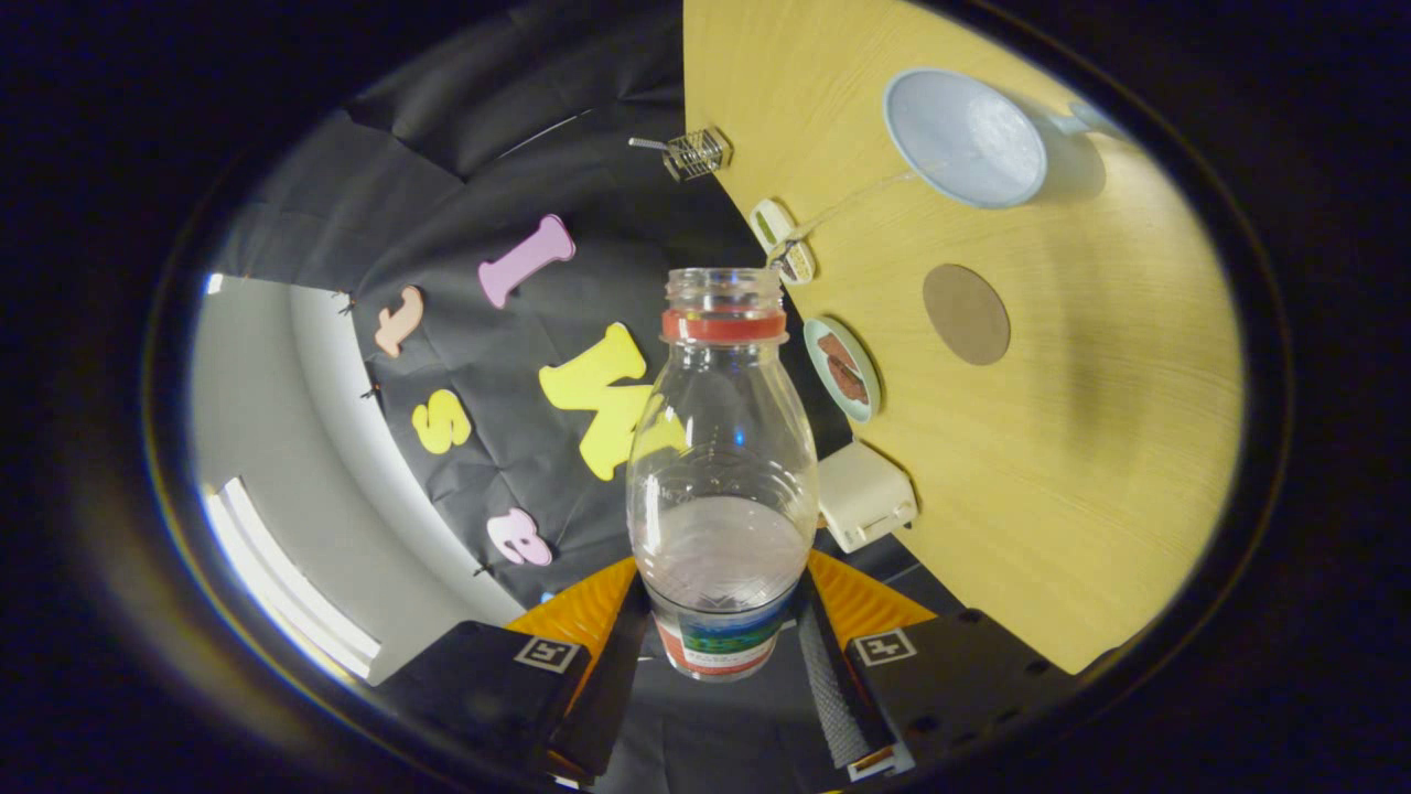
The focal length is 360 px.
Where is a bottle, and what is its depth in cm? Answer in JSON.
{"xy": [722, 464], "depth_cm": 8.7}
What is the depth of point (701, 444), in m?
0.087
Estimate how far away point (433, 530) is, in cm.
128.4
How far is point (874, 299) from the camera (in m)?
0.386
